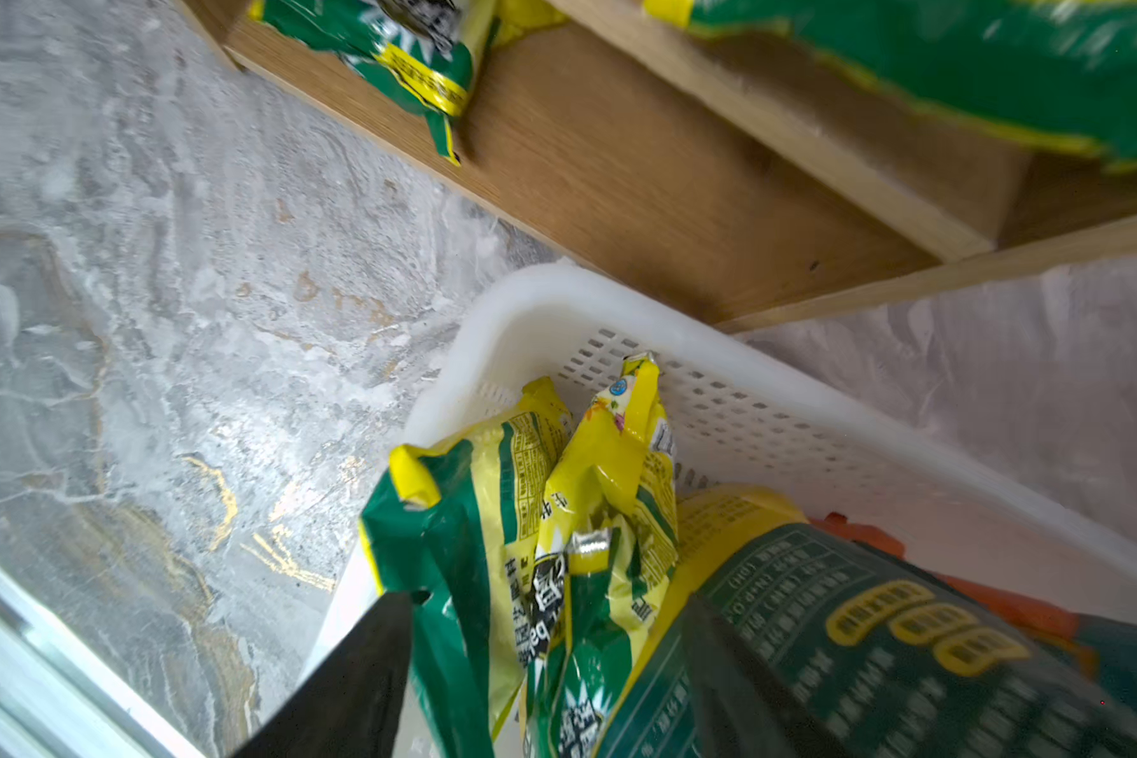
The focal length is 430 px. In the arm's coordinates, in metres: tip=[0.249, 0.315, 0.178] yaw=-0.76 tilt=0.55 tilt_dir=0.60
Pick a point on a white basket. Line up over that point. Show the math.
White basket: at (763, 425)
Where the gripper would land: (527, 522)
Error right in the picture ≈ 0.115 m
Error up in the picture ≈ 0.035 m
Picture right, in the arm's axes = (cos(yaw), sin(yaw)) = (cos(-0.76), sin(-0.76)) = (0.725, -0.689)
Picture up, in the arm's axes = (-sin(yaw), cos(yaw)) = (0.689, 0.725)
Move = error right · picture right + error up · picture up = 0.115 · (0.725, -0.689) + 0.035 · (0.689, 0.725) = (0.107, -0.054) m
Goal = tip + move = (0.249, 0.315) + (0.107, -0.054) = (0.356, 0.261) m
Length of the move = √(0.107² + (-0.054)²) = 0.120 m
Lined up before the move (within 0.02 m)? 0.120 ≥ 0.02, so no
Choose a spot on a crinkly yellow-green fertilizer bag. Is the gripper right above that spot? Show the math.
Crinkly yellow-green fertilizer bag: at (453, 507)
Where the gripper would land: (527, 522)
Error right in the picture ≈ -0.027 m
Error up in the picture ≈ 0.011 m
Picture right, in the arm's axes = (cos(yaw), sin(yaw)) = (cos(-0.76), sin(-0.76)) = (0.725, -0.689)
Picture up, in the arm's axes = (-sin(yaw), cos(yaw)) = (0.689, 0.725)
Move = error right · picture right + error up · picture up = -0.027 · (0.725, -0.689) + 0.011 · (0.689, 0.725) = (-0.012, 0.027) m
Goal = tip + move = (0.249, 0.315) + (-0.012, 0.027) = (0.237, 0.342) m
Length of the move = √((-0.012)² + 0.027²) = 0.030 m
Lined up (within 0.02 m)? 0.030 ≥ 0.02, so no
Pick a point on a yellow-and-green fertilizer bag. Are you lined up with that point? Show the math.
Yellow-and-green fertilizer bag: at (606, 536)
Where the gripper would land: (527, 522)
Error right in the picture ≈ 0.028 m
Error up in the picture ≈ -0.001 m
Picture right, in the arm's axes = (cos(yaw), sin(yaw)) = (cos(-0.76), sin(-0.76)) = (0.725, -0.689)
Picture up, in the arm's axes = (-sin(yaw), cos(yaw)) = (0.689, 0.725)
Move = error right · picture right + error up · picture up = 0.028 · (0.725, -0.689) + (-0.001) · (0.689, 0.725) = (0.020, -0.020) m
Goal = tip + move = (0.249, 0.315) + (0.020, -0.020) = (0.269, 0.295) m
Length of the move = √(0.020² + (-0.020)²) = 0.028 m
Lined up (within 0.02 m)? 0.028 ≥ 0.02, so no
